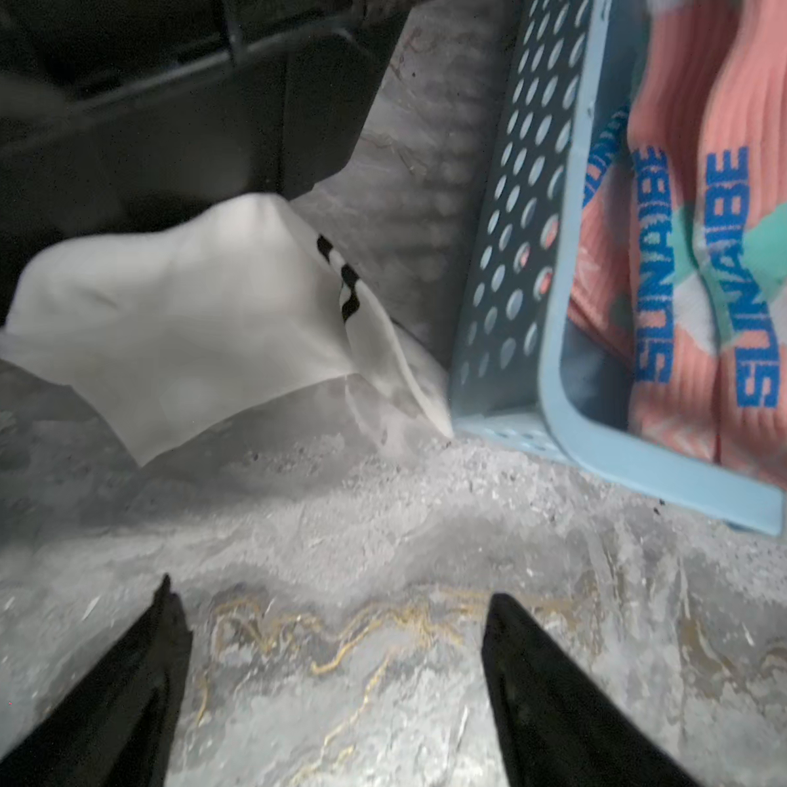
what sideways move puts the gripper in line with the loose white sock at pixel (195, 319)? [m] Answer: Left: 0.054 metres
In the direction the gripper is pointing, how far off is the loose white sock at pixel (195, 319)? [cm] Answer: Roughly 9.5 centimetres
